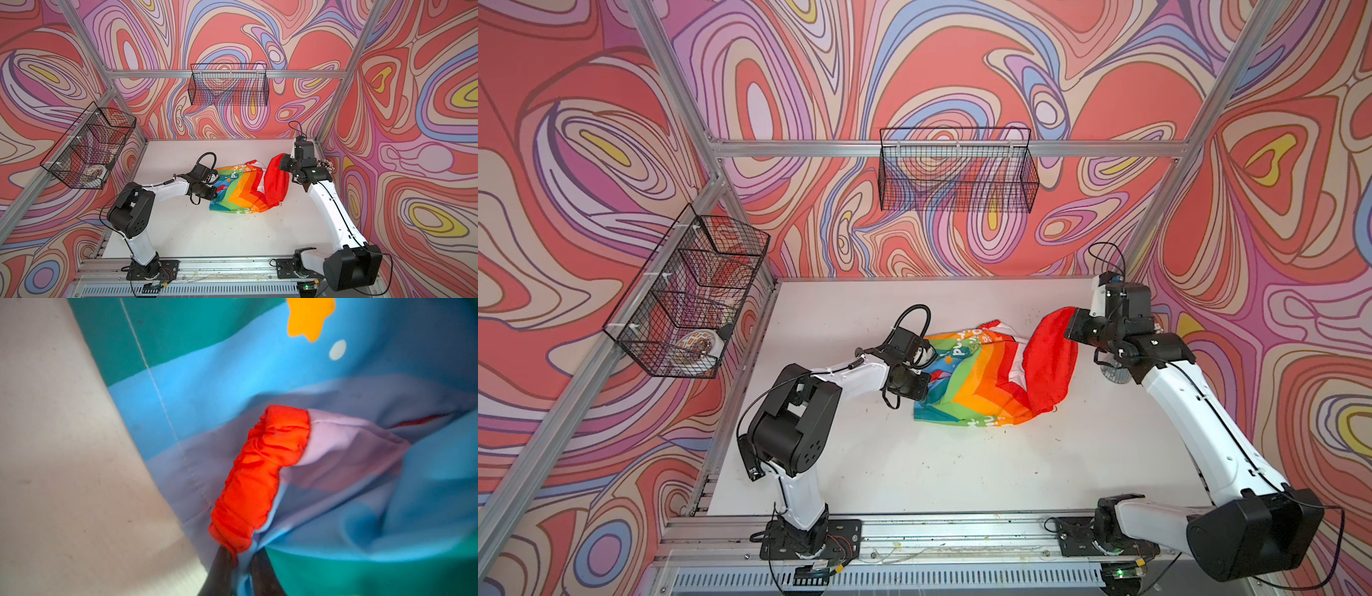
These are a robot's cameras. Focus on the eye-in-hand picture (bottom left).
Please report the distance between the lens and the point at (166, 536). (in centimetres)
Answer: 9.3 cm
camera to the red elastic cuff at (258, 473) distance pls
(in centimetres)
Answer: 7.9 cm
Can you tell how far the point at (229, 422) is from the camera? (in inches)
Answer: 3.4 in
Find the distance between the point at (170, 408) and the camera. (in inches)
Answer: 3.2 in
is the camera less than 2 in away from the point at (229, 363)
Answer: no
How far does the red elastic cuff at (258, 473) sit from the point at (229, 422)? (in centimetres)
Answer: 2.9 cm
